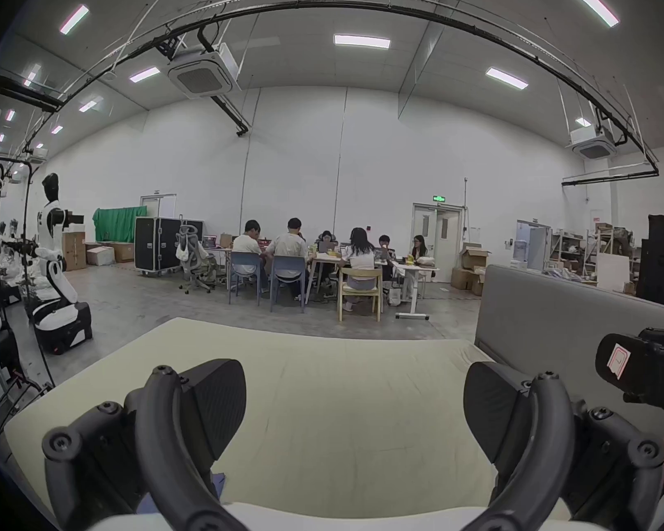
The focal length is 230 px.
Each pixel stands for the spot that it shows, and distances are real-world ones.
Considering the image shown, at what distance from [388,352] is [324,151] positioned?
5.802m

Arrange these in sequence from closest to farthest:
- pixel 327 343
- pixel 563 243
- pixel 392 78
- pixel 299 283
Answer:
pixel 327 343 → pixel 299 283 → pixel 392 78 → pixel 563 243

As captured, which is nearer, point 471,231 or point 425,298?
point 425,298

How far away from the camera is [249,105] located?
560.4 cm

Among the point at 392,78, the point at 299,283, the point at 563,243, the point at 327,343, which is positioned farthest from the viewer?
the point at 563,243

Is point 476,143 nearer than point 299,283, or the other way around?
point 299,283

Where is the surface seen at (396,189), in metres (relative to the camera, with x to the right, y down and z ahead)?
(1.713, -2.056, 5.870)

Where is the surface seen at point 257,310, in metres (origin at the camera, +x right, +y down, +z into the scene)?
(-1.071, 0.646, 3.217)

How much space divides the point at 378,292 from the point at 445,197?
14.424 ft

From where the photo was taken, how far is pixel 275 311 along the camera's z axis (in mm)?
3247

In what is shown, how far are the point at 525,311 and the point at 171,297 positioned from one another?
438.2 centimetres

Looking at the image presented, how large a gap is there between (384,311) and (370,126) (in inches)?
198.45

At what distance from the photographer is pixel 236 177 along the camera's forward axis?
5.909 metres

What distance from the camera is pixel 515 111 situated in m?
4.613

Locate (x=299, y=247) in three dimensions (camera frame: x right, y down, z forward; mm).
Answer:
(-446, -238, 3157)

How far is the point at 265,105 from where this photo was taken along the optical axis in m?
5.605

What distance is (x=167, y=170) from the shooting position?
5.875 metres

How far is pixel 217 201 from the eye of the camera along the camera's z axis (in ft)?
19.684

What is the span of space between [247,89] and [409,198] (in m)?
5.941

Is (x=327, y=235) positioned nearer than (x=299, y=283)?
No

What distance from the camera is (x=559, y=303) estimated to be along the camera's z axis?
2.029 feet

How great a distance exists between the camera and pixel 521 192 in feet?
18.768

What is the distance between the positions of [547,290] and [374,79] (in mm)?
6725
